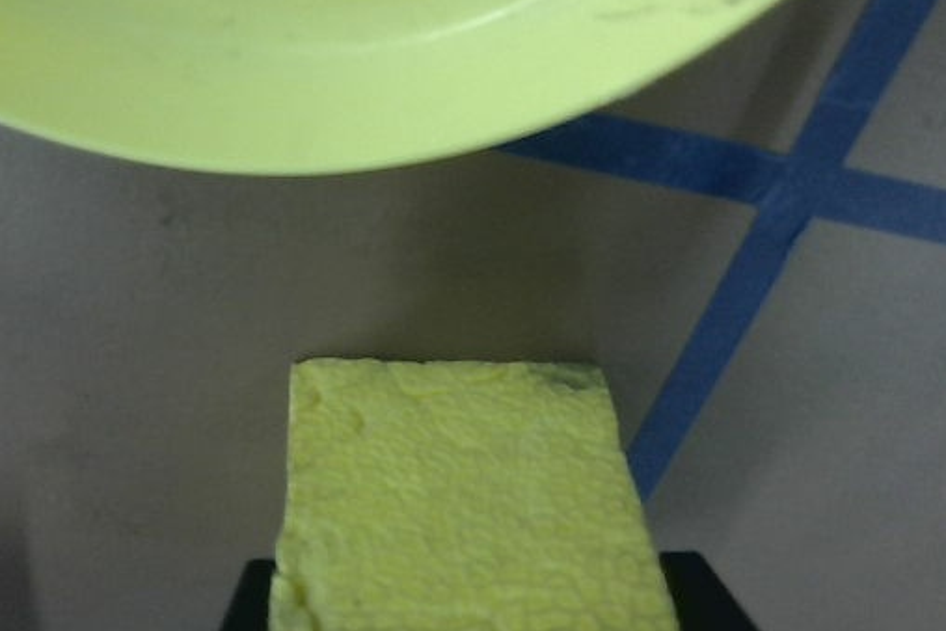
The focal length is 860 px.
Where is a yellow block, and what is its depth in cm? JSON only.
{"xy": [470, 537], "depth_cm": 13.0}
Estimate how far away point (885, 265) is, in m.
0.156
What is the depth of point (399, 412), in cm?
15.1
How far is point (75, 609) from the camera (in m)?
0.204
